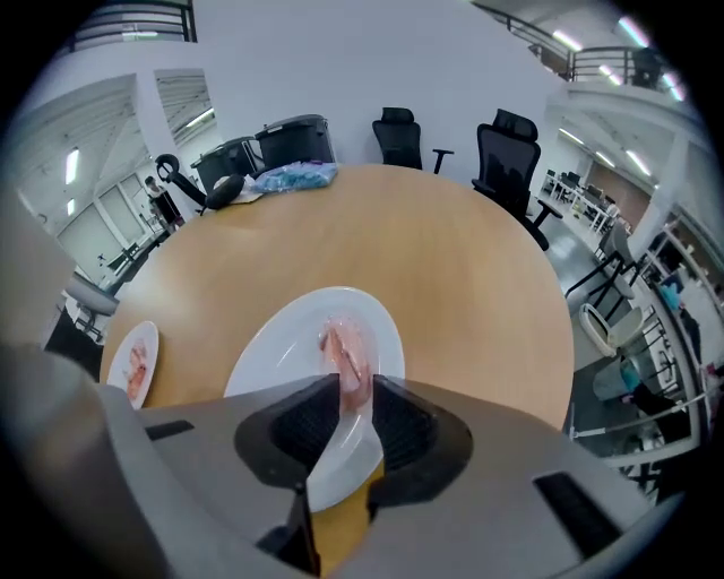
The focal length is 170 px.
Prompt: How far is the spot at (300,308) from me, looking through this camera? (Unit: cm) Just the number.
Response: 14.9

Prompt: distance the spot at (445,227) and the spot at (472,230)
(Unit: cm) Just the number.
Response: 4.9

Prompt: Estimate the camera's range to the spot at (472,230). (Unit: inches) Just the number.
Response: 9.5

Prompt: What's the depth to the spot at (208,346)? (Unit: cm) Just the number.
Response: 14.1

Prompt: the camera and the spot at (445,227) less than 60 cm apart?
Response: yes

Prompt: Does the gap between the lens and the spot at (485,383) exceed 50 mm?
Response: yes

